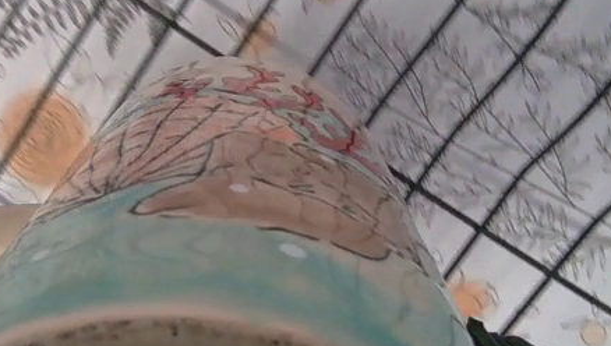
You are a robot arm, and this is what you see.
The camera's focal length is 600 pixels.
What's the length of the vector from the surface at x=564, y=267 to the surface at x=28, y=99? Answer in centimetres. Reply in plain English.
Close to 22.2 centimeters.
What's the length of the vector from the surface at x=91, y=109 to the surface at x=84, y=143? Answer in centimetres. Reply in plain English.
Best guess: 1.4 centimeters.
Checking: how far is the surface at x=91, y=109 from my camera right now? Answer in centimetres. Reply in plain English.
I'd estimate 23.5 centimeters.
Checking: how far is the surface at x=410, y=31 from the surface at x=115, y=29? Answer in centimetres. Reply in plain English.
Roughly 11.6 centimeters.
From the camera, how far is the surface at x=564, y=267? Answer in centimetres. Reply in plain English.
About 24.9 centimeters.
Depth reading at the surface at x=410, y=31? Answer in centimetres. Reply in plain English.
That's 23.8 centimeters.
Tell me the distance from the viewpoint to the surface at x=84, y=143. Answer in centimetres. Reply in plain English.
Looks like 23.6 centimeters.
